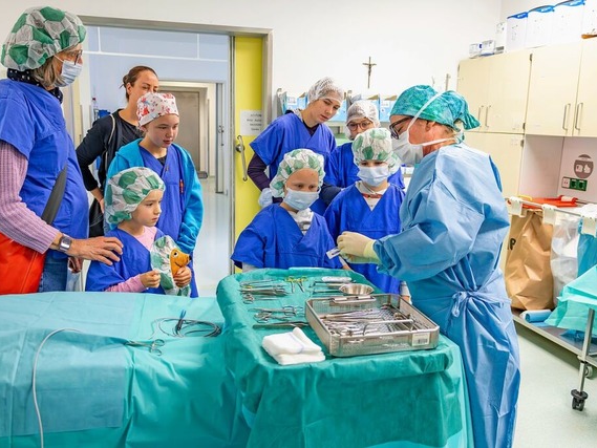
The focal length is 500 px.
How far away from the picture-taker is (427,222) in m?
1.41

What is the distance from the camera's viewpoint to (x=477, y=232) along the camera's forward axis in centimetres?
149

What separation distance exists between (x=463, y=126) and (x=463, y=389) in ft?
2.84

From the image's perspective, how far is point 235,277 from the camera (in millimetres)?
1688

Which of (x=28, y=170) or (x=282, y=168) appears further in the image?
(x=282, y=168)

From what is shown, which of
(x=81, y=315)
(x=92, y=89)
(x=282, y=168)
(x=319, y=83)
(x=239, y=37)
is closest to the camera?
(x=81, y=315)

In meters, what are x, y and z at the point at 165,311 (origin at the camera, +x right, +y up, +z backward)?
(-0.44, -0.29, -1.64)

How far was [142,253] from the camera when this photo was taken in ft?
6.56

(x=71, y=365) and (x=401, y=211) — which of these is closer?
(x=71, y=365)

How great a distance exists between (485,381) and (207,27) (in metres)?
3.28

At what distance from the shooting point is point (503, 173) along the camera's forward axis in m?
4.19

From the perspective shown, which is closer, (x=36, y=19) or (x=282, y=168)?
(x=36, y=19)

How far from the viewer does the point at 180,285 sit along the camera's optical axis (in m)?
2.10

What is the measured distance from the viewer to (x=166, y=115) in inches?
90.2

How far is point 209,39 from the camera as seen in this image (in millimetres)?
7711

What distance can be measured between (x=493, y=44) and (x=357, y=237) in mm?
3227

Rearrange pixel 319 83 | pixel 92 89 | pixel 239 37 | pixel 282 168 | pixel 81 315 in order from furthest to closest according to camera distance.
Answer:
pixel 92 89
pixel 239 37
pixel 319 83
pixel 282 168
pixel 81 315

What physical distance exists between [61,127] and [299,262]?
1086mm

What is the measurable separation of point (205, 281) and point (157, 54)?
4772 mm

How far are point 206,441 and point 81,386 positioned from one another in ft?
1.11

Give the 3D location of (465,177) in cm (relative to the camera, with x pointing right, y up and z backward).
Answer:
(48, 13, -146)

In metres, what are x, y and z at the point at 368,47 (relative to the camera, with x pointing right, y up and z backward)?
(0.59, 1.49, -4.25)

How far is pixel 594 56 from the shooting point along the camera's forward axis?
10.8 feet
